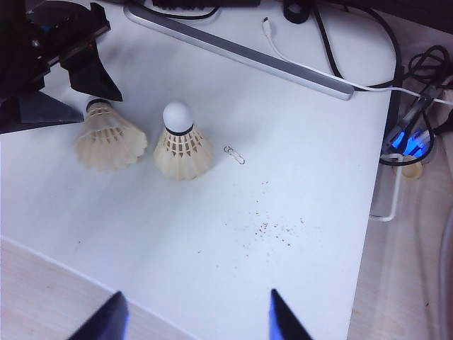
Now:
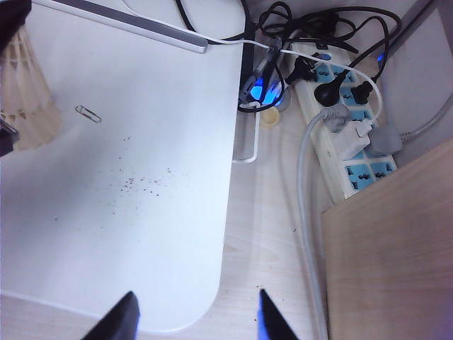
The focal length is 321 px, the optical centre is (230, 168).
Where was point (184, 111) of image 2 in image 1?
[322, 160]
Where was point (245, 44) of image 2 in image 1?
[393, 91]
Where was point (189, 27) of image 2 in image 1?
[336, 73]
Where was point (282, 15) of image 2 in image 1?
[438, 59]
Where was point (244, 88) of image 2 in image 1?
[387, 139]
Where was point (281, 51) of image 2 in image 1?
[433, 100]
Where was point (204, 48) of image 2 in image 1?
[350, 95]
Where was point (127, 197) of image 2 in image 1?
[261, 241]
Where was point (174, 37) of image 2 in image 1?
[320, 84]
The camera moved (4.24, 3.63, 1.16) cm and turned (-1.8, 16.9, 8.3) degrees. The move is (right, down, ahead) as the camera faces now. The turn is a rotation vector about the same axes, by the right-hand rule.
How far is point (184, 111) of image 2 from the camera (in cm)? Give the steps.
In image 1: (322, 160)
Lens distortion: small
Corrected for the turn = (322, 160) rotated by (1.8, -16.9, -8.3) degrees = (223, 144)
Disparity in x = 223 - 184 = 39 px
Pixels from centre = 223 - 230 = -7 px
Depth = (focal length * move right - pixels from centre * move ahead) / disparity = (321 * 4.24 - (-7) * 1.16) / 39 = (1361.04 - (-8.12)) / 39 = 1369.16 / 39 = 35.1 cm
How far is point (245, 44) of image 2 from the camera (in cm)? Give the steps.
In image 1: (393, 91)
Lens distortion: small
Corrected for the turn = (393, 91) rotated by (1.8, -16.9, -8.3) degrees = (276, 73)
Disparity in x = 276 - 245 = 31 px
Pixels from centre = 276 - 230 = 46 px
Depth = (focal length * move right - pixels from centre * move ahead) / disparity = (321 * 4.24 - 46 * 1.16) / 31 = (1361.04 - 53.36) / 31 = 1307.68 / 31 = 42.2 cm
